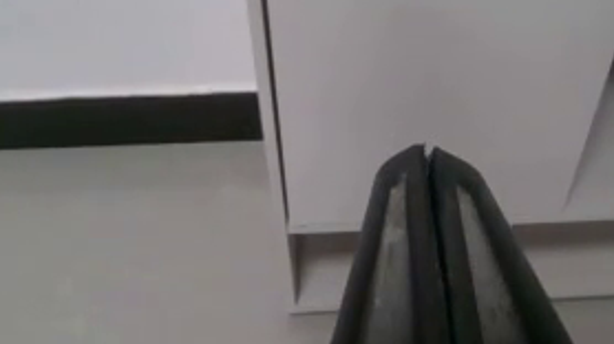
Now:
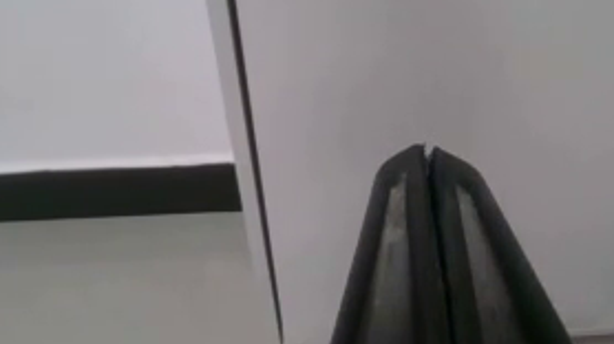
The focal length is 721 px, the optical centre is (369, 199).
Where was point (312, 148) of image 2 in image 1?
[323, 26]
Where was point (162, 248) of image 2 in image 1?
[177, 171]
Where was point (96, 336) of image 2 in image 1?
[119, 244]
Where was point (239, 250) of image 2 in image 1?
[247, 173]
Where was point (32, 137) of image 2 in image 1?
[63, 66]
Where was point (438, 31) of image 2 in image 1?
out of view
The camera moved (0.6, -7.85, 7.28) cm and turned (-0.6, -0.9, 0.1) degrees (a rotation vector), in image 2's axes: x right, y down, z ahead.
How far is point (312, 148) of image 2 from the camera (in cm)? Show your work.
Match in image 1: (323, 26)
Lens distortion: small
With the camera's turn undone = (323, 26) rotated by (0.6, 0.9, -0.1) degrees = (334, 18)
Parallax in y = 18 - 148 = -130 px
Pixels from centre = 18 - 199 = -181 px
Depth = (focal length * move down - pixels from centre * move ahead) / parallax = (721 * (-7.85) - (-181) * 7.28) / (-130) = (-5659.85 - (-1317.68)) / (-130) = -4342.17 / (-130) = 33.4 cm
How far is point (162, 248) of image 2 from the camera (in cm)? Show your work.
Match in image 1: (177, 171)
Lens distortion: small
With the camera's turn undone = (177, 171) rotated by (0.6, 0.9, -0.1) degrees = (189, 164)
Parallax in y = 164 - 248 = -84 px
Pixels from centre = 164 - 199 = -35 px
Depth = (focal length * move down - pixels from centre * move ahead) / parallax = (721 * (-7.85) - (-35) * 7.28) / (-84) = (-5659.85 - (-254.8)) / (-84) = -5405.05 / (-84) = 64.3 cm
